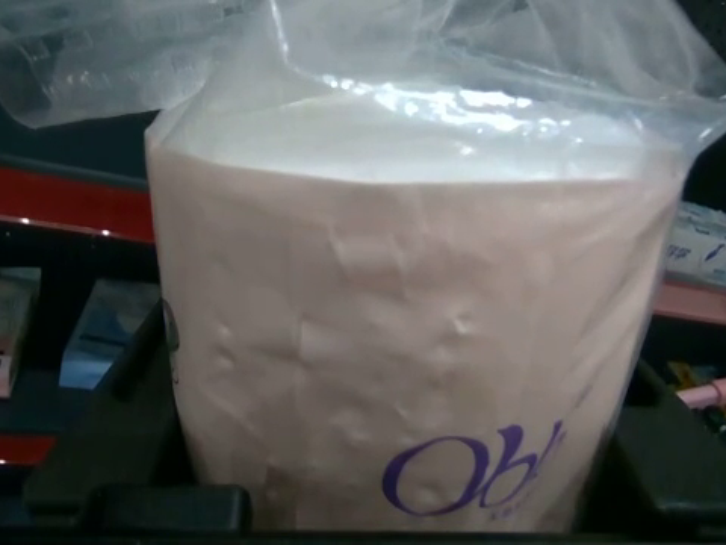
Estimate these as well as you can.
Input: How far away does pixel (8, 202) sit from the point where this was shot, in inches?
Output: 12.3 inches.
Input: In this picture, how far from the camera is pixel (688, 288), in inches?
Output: 21.8 inches.
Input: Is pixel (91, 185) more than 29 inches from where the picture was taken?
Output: No.
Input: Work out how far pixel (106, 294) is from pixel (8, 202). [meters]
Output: 0.391 meters.
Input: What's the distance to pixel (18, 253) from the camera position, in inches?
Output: 26.4 inches.
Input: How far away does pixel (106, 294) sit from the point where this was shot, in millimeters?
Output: 674 millimeters.
